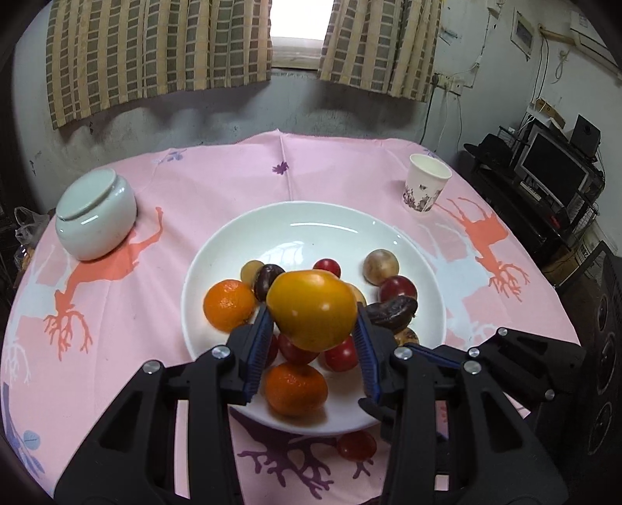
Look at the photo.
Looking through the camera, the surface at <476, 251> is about 0.308 meters away.
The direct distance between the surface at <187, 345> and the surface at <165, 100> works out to 0.889 meters.
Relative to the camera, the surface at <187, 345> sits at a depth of 0.158 meters.
